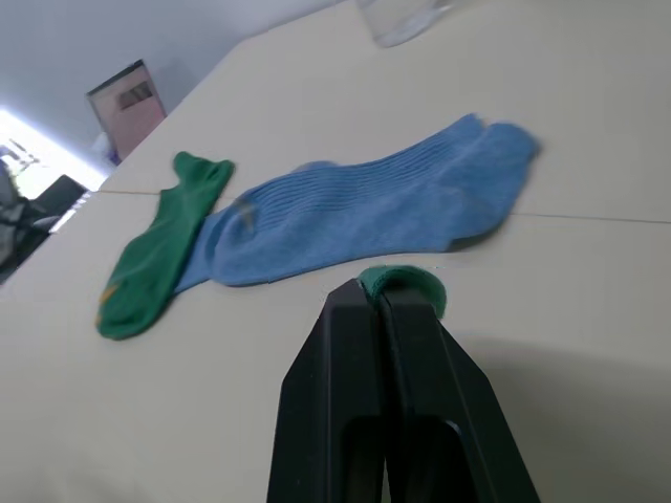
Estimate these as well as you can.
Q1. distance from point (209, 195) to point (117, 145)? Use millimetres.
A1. roughly 880 mm

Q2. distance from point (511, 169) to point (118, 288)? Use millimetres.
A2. roughly 275 mm

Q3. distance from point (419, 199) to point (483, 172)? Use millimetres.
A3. roughly 34 mm

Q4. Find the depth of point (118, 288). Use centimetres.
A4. Looks like 30 cm.

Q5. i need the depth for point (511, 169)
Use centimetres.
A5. About 20 cm from the camera.

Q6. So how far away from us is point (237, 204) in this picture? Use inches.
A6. Looks like 12 in.

